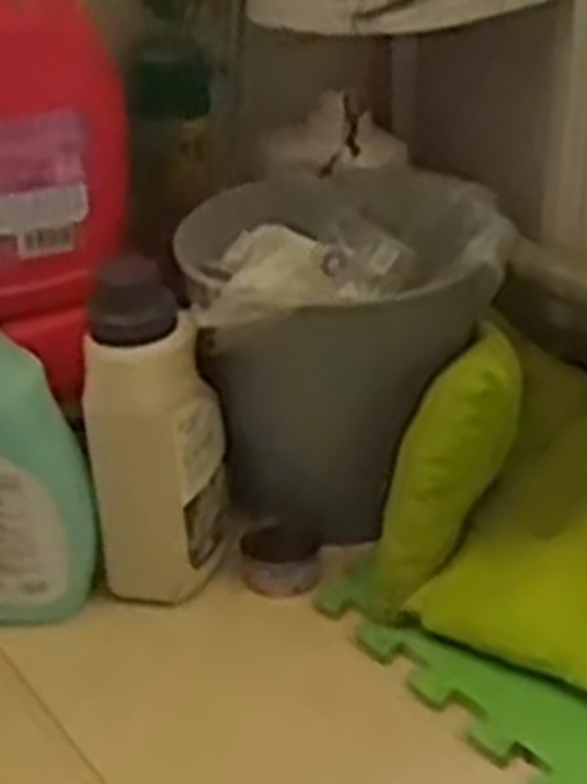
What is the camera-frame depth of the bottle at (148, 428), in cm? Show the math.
Edge pixels: (128, 252), (179, 603)
True size across the view ~ 27.7 cm
Size in pixels = sqrt((179 - 128)**2 + (603 - 252)**2) = 355 px
Focal length ~ 1420 px
Distance = focal length * true size / size in pixels = 1420 * 27.7 / 355 = 110.8 cm
